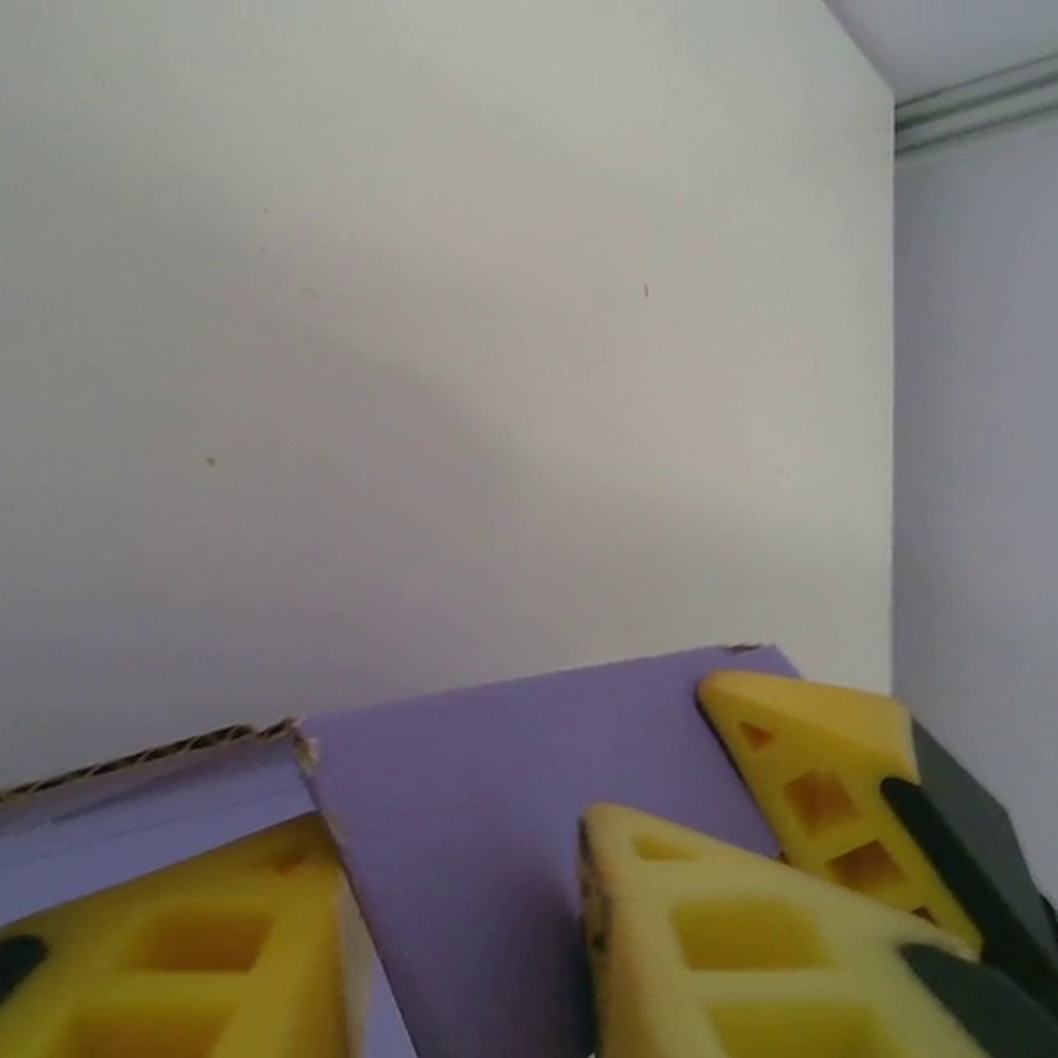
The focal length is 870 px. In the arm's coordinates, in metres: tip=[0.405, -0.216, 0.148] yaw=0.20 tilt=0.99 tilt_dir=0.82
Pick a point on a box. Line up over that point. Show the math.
Box: pixel (450, 799)
Where the gripper would land: (481, 849)
Gap right in the image ≈ -0.006 m
Gap up in the image ≈ 0.007 m
Image right, in the arm's axes = (cos(yaw), sin(yaw)) = (cos(0.20), sin(0.20)) = (0.980, 0.199)
Image up, in the arm's axes = (-sin(yaw), cos(yaw)) = (-0.199, 0.980)
Move = gap right × image right + gap up × image up = -0.006 × (0.980, 0.199) + 0.007 × (-0.199, 0.980) = (-0.007, 0.006) m
New position = tip + move = (0.405, -0.216) + (-0.007, 0.006) = (0.398, -0.210) m
Length of the move = √((-0.007)² + 0.006²) = 0.009 m
Lined up already (within 0.02 m)? 0.009 < 0.02, so yes
